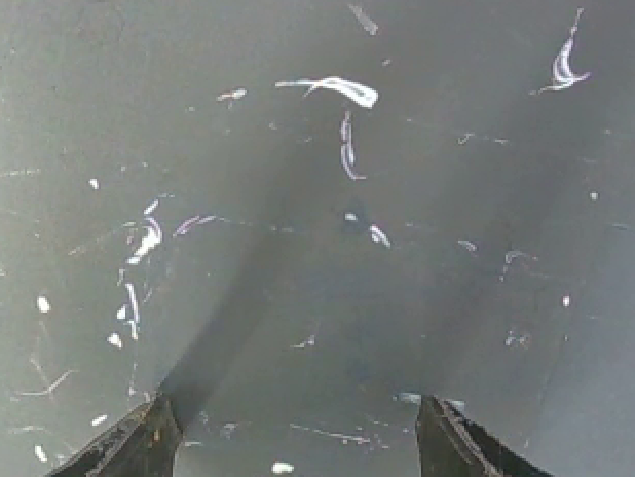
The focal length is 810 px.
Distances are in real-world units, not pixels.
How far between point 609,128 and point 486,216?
0.083 feet

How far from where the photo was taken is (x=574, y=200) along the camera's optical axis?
0.143m

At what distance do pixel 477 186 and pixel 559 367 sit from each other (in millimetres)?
41

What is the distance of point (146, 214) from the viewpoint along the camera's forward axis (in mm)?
138

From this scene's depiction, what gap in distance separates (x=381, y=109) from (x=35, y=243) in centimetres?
6.3

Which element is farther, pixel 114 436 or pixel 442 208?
pixel 442 208

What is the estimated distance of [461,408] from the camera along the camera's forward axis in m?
0.156

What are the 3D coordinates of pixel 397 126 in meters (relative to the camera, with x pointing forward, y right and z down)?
(0.137, 0.013, -0.018)

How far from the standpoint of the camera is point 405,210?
5.58 inches

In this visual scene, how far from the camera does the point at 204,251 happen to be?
0.141 m

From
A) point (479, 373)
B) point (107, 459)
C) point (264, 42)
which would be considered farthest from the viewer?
point (479, 373)

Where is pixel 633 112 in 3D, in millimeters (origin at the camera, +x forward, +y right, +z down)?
(139, 54, -21)

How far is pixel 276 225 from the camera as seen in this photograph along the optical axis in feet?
0.461

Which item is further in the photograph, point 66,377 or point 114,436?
point 66,377

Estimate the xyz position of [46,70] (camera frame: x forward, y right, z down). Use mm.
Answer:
(129, -43, -26)

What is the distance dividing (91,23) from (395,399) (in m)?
0.086

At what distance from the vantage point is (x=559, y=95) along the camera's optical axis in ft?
0.449

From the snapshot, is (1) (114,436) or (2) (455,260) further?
(2) (455,260)

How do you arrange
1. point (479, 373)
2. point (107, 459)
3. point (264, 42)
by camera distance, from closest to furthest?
point (107, 459)
point (264, 42)
point (479, 373)

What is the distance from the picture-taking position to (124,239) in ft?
0.457

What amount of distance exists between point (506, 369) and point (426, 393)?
0.016 meters

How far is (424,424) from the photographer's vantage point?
143mm

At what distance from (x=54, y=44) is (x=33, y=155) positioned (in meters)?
0.018
